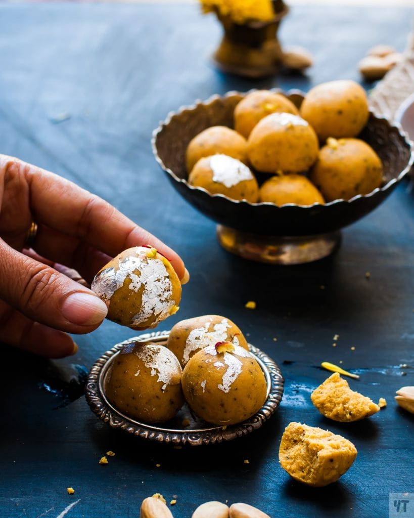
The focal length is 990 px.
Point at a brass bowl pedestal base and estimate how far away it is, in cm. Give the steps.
Location: (278, 246)
Edges: (219, 241), (335, 249)
Size in the image = sqrt((335 - 219)^2 + (249 - 241)^2) = 116 px
Actual size ≈ 5.2 cm
Distance = focal length * actual size / size in the image = 990 * 5.2 / 116 = 44.4 cm
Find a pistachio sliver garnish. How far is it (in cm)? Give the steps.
Location: (338, 370)
Edges: (321, 363), (358, 378)
Size in the image = sqrt((358 - 321)^2 + (378 - 363)^2) = 40 px
Actual size ≈ 1.5 cm
Distance = focal length * actual size / size in the image = 990 * 1.5 / 40 = 37.1 cm
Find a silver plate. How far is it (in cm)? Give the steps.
Location: (175, 424)
Edges: (87, 397), (276, 408)
Size in the image = sqrt((276 - 87)^2 + (408 - 397)^2) = 189 px
Actual size ≈ 6.4 cm
Distance = focal length * actual size / size in the image = 990 * 6.4 / 189 = 33.5 cm
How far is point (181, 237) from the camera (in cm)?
46.1
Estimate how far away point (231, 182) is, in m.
0.42
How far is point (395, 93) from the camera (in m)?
0.55
